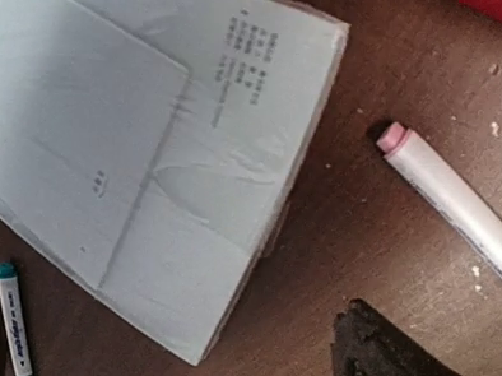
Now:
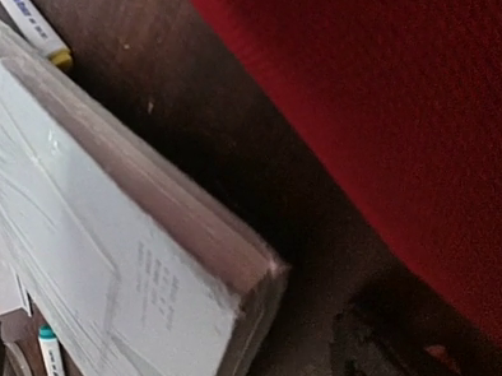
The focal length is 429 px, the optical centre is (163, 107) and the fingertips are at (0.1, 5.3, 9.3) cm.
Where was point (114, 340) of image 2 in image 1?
[155, 179]
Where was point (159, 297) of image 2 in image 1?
[249, 68]
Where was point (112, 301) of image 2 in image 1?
[174, 113]
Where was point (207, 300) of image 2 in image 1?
[315, 28]
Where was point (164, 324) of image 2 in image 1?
[249, 99]
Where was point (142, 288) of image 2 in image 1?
[225, 72]
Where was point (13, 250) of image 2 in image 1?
out of view
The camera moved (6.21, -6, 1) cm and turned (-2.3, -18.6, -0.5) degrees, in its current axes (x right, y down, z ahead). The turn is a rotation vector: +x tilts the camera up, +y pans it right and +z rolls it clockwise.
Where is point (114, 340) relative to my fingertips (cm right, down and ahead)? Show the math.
In image 1: (155, 179)
Lens distortion: significant, but it mostly cancels in the depth
Without the rotation = (155, 179) rotated by (2.3, 18.6, 0.5) degrees = (298, 165)
Shift in x = 298 − 114 = 184 px
Pixels from centre = 298 − 163 = 135 px
Depth = (focal length × move right − pixels from centre × move ahead) / shift = (429 × 6.21 − 135 × 1) / 184 = (2664.09 − 135) / 184 = 2529.09 / 184 = 13.7 cm
Right of the camera ≈ -1.8 cm
Down from the camera ≈ 8.3 cm
From the fingertips = (right, down, depth) − fingertips = (-1.8, 8.3, 13.7) − (0.1, 5.3, 9.3) = (-1.9, 3.0, 4.4) cm
Between the fingers? no
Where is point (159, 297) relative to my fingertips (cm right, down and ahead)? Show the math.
In image 1: (249, 68)
Lens distortion: significant, but it mostly cancels in the depth
Without the rotation = (249, 68) rotated by (2.3, 18.6, 0.5) degrees = (411, 46)
Shift in x = 411 − 159 = 252 px
Pixels from centre = 411 − 163 = 248 px
Depth = (focal length × move right − pixels from centre × move ahead) / shift = (429 × 6.21 − 248 × 1) / 252 = (2664.09 − 248) / 252 = 2416.09 / 252 = 9.6 cm
Right of the camera ≈ -0.1 cm
Down from the camera ≈ 4.5 cm
From the fingertips = (right, down, depth) − fingertips = (-0.1, 4.5, 9.6) − (0.1, 5.3, 9.3) = (-0.2, -0.8, 0.3) cm
Between the fingers? maybe
